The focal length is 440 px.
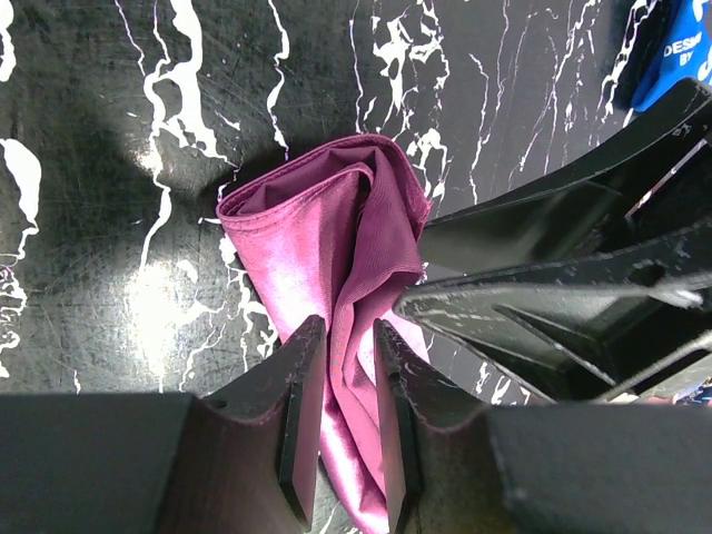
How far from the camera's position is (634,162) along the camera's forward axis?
0.152 meters

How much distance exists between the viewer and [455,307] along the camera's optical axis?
152 millimetres

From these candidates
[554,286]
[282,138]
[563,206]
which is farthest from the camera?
[282,138]

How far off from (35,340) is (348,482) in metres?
0.190

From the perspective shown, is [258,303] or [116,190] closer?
[116,190]

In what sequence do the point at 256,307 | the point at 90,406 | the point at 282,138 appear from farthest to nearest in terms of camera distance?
1. the point at 256,307
2. the point at 282,138
3. the point at 90,406

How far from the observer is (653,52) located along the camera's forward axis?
13.59 inches

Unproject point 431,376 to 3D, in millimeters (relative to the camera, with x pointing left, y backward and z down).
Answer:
(-16, -94, 23)

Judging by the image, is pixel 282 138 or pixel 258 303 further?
pixel 258 303

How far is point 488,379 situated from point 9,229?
335mm

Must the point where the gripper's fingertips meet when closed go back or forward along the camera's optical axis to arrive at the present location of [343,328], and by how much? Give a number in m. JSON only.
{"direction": "forward", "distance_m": 0.047}

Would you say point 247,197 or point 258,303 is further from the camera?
point 258,303

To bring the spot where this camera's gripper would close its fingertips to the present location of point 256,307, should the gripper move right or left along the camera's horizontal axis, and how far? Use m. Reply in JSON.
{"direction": "left", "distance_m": 0.047}

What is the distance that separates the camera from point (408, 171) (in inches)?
7.23

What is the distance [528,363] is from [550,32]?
0.216 meters

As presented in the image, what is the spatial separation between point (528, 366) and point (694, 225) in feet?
0.237

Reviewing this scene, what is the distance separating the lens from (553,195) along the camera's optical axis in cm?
16.3

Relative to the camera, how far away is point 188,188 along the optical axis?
172mm

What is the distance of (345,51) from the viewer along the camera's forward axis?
0.628 feet

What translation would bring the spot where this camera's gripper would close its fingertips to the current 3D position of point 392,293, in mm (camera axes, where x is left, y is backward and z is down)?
(-16, -28, -10)

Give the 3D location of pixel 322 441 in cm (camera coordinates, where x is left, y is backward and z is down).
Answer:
(2.0, -24.6, 9.7)

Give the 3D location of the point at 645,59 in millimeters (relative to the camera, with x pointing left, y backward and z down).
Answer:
(-230, -343, -169)

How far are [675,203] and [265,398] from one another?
0.509 feet

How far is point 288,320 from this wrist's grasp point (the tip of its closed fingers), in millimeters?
59

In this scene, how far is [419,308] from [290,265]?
57 mm

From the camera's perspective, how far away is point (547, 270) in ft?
0.463

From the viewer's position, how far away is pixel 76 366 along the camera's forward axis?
0.169 meters
